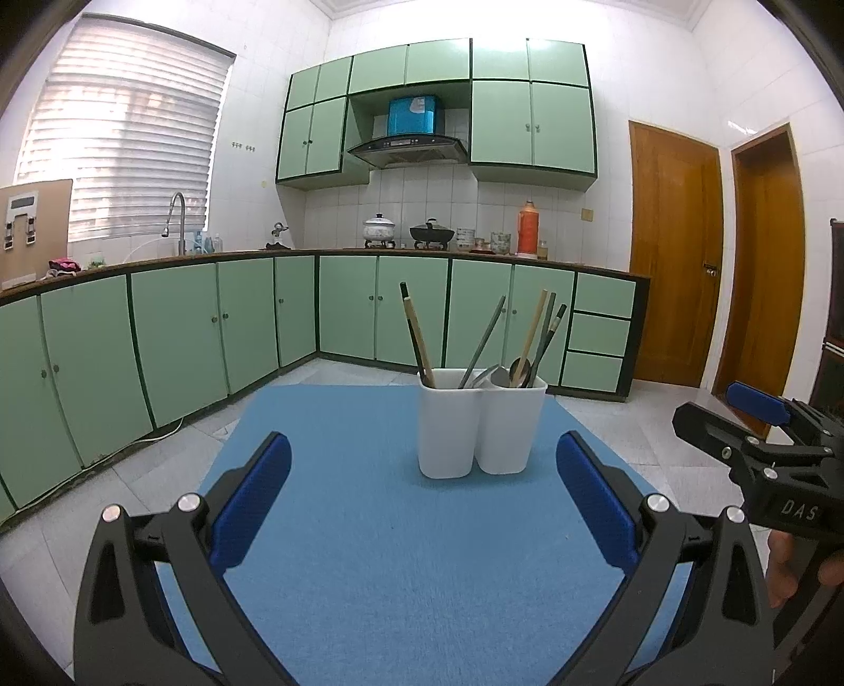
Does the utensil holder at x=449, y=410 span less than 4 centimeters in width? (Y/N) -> N
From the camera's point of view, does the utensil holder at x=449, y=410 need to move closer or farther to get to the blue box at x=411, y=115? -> Farther
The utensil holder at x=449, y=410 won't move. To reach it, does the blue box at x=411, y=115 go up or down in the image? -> Down
